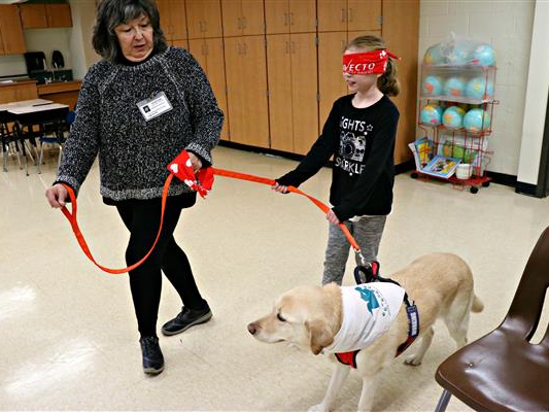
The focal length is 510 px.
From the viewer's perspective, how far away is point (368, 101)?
2110 millimetres

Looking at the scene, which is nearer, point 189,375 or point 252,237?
point 189,375

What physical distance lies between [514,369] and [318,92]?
450 centimetres

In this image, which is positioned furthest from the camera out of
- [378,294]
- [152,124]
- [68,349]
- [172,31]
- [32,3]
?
[32,3]

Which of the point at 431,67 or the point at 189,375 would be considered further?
the point at 431,67

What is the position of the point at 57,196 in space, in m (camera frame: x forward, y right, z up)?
(1.92, -0.82, 0.04)

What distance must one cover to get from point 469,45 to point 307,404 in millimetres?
3784

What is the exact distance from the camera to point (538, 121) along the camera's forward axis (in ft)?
14.4

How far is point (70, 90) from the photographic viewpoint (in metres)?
9.18

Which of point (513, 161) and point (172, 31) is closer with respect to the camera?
point (513, 161)

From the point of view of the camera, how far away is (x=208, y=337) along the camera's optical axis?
2574 millimetres

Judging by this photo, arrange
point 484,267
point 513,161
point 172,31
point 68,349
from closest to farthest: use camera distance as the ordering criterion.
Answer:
point 68,349 → point 484,267 → point 513,161 → point 172,31

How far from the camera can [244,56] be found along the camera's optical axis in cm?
643

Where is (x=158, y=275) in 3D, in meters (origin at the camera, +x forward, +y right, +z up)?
(2.20, -0.50, -0.30)

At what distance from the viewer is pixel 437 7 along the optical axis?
16.3 feet

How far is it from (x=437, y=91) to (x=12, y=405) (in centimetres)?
428

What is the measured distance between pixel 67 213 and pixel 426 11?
4320 mm

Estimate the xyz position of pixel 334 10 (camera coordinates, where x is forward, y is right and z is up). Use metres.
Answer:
(5.22, 0.61, 1.99)

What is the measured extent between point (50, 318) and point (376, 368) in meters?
1.93

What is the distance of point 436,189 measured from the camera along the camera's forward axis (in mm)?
4898

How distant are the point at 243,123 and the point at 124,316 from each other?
171 inches

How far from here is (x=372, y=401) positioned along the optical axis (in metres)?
1.85

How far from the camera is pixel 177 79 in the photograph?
6.66ft
